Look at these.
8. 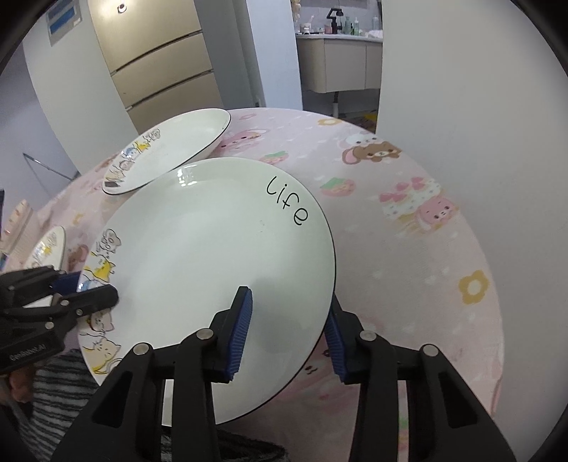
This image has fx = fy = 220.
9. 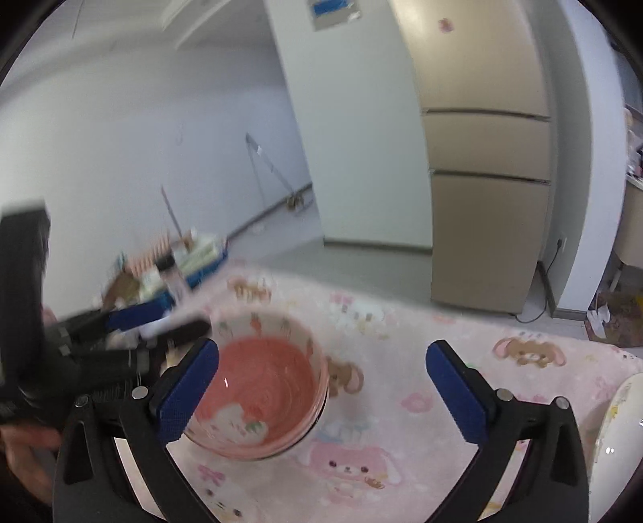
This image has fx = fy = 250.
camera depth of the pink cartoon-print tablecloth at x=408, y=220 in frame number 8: 16.5 centimeters
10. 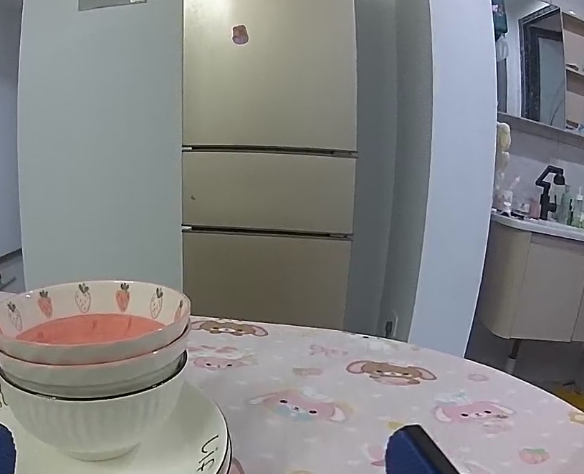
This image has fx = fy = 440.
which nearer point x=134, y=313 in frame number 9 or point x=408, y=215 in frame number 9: point x=134, y=313 in frame number 9
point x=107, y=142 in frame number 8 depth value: 125.0 centimeters
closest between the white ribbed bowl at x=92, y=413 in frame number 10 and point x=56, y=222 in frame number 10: the white ribbed bowl at x=92, y=413 in frame number 10
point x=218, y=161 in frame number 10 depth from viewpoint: 129.5 centimeters
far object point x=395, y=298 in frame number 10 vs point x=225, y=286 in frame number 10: point x=395, y=298 in frame number 10
